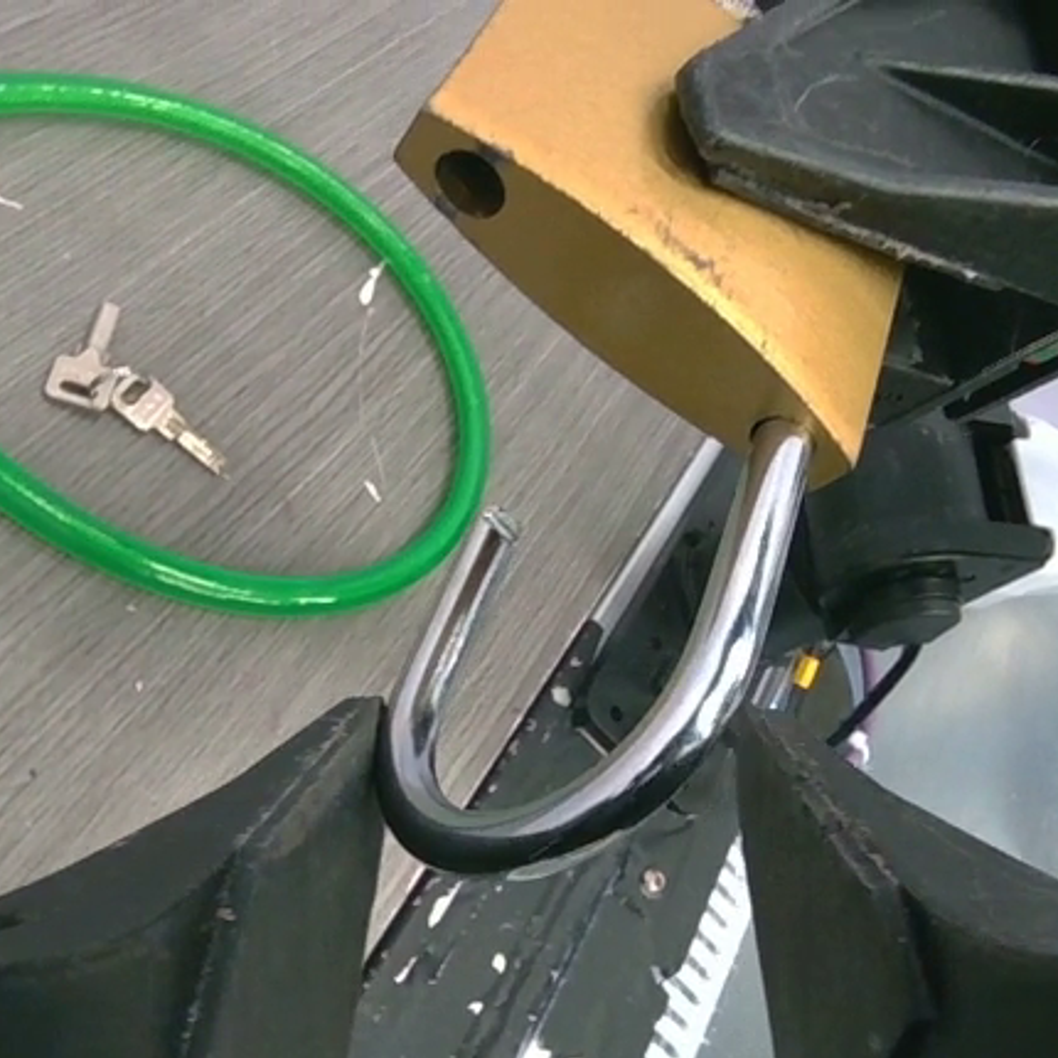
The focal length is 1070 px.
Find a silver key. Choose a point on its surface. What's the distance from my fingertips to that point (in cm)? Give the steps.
Where the fingertips would meet: pixel (555, 725), depth: about 14.9 cm
Silver key: pixel (139, 399), depth: about 33.2 cm
Forward = object depth - fingertip depth = 33.2 - 14.9 = 18.3 cm
Right of the fingertips: about -13.5 cm
Down from the fingertips: about -7.9 cm
Distance = sqrt(forward^2 + right^2 + down^2) = sqrt(18.3^2 + (-13.5)^2 + (-7.9)^2) = 24.1 cm
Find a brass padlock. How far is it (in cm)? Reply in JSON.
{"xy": [719, 301], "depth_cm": 12.3}
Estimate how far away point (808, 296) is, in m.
0.13
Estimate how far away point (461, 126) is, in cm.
11.1
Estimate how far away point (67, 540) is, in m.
0.30
